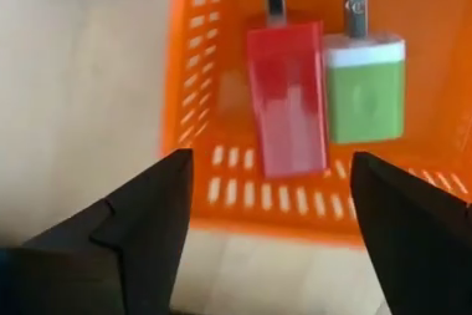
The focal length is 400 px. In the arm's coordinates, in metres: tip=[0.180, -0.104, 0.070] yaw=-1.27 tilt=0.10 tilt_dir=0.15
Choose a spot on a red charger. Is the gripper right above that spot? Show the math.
Red charger: pixel (285, 96)
Where the gripper would land: (261, 127)
Error right in the picture ≈ 0.009 m
Error up in the picture ≈ 0.011 m
Picture right, in the arm's axes = (cos(yaw), sin(yaw)) = (cos(-1.27), sin(-1.27)) = (0.296, -0.955)
Picture up, in the arm's axes = (-sin(yaw), cos(yaw)) = (0.955, 0.296)
Move = error right × picture right + error up × picture up = 0.009 × (0.296, -0.955) + 0.011 × (0.955, 0.296) = (0.013, -0.005) m
Goal = tip + move = (0.180, -0.104) + (0.013, -0.005) = (0.193, -0.109) m
Length of the move = √(0.013² + (-0.005)²) = 0.014 m
Lined up (within 0.02 m)? 0.014 < 0.02, so yes
